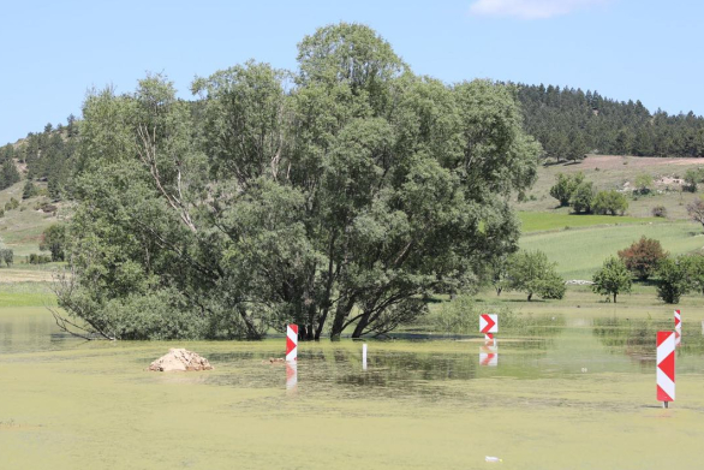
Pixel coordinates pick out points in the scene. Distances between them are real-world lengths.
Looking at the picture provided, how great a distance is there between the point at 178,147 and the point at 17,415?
23444 mm

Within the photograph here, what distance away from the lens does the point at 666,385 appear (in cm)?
1512

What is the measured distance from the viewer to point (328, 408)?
15.8 m

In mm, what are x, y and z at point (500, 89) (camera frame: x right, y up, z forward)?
(5703, 5589, 36726)

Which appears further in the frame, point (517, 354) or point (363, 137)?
point (363, 137)

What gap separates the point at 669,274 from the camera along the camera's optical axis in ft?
236

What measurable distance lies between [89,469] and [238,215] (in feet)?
78.7

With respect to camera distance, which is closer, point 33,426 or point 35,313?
point 33,426

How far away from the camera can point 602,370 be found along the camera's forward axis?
22.2m

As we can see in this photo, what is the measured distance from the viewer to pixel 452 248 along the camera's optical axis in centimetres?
3710

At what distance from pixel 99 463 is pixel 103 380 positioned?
31.2 feet

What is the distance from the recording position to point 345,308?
37.4 m

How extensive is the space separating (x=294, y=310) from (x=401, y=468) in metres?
25.2

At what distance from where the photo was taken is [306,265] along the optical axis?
35080mm

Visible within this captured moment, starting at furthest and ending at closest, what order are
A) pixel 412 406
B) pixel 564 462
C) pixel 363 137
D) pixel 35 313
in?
pixel 35 313 → pixel 363 137 → pixel 412 406 → pixel 564 462

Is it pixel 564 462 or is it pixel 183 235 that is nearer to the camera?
pixel 564 462

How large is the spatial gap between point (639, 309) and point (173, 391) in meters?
51.9

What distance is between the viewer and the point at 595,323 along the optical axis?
46683mm

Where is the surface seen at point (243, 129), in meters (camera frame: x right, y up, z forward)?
(-4.09, 3.98, 36.18)

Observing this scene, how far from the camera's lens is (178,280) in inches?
1503

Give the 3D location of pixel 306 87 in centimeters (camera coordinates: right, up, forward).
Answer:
(-167, 550, 3572)

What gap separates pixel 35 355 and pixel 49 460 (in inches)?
691

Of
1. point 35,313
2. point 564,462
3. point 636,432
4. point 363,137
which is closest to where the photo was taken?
point 564,462
